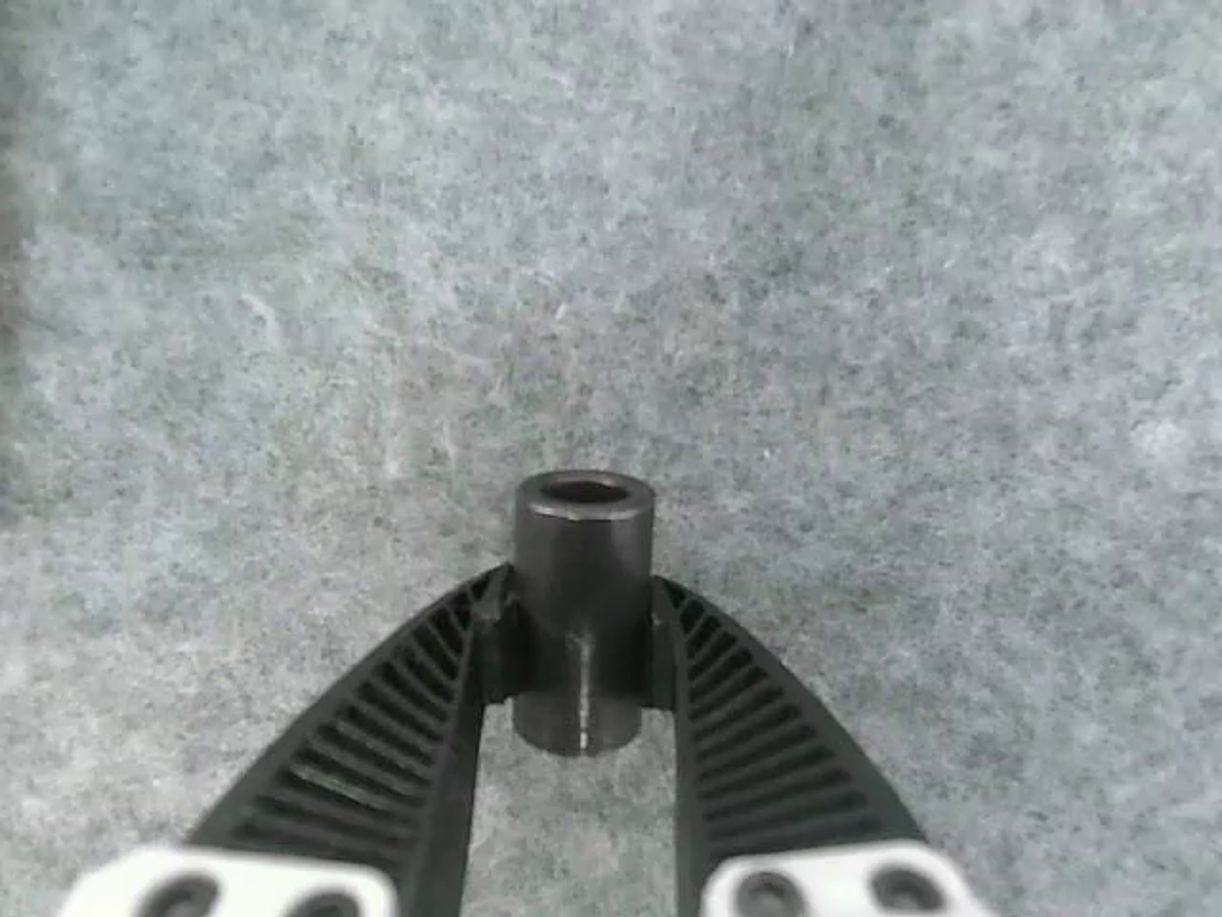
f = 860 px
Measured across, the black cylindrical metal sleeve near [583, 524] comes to 0.7 in.
